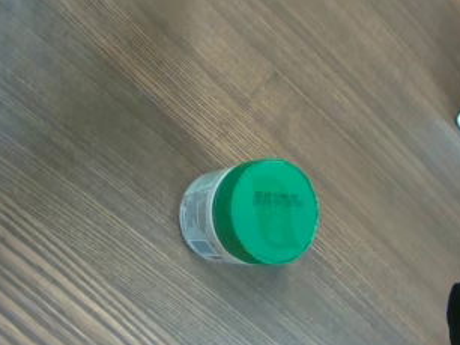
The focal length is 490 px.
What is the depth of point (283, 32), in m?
0.446
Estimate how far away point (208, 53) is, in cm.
40.3
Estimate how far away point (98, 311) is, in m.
0.320
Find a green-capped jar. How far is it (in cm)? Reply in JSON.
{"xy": [250, 205], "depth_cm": 29.5}
